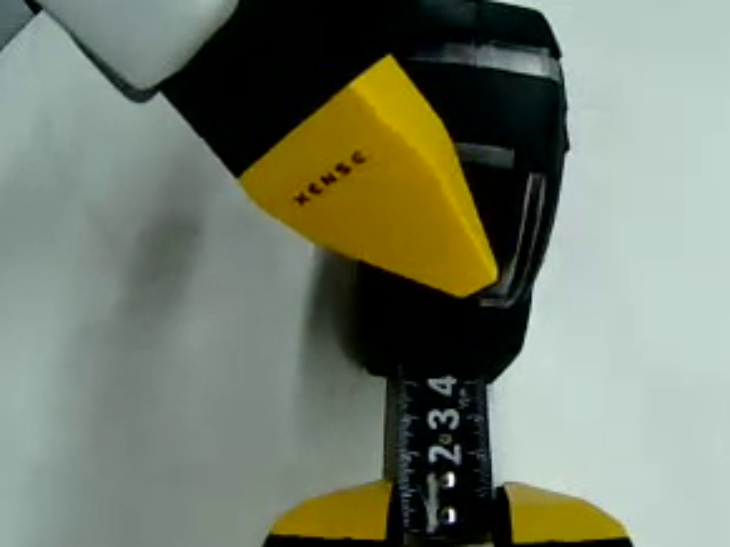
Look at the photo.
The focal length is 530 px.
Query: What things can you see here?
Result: A black tape measure, a yellow and black tool tip with lettering on it, a pair of yellow-tipped gripper fingers and a pale surface.
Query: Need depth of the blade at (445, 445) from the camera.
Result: ~12.0 cm.
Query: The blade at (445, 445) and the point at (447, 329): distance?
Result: ~2.8 cm.
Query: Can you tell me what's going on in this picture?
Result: A black tape measure lies on a pale surface with part of its numbered strip pulled out. A yellow and black tool tip reaches in from the upper left over its body, while two yellow-tipped gripper fingers at the bottom sit on either side of the strip.
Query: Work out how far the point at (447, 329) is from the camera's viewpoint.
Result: ~12.7 cm.
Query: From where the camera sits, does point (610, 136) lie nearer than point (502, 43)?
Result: No.
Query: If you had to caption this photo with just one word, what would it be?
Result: Measuring
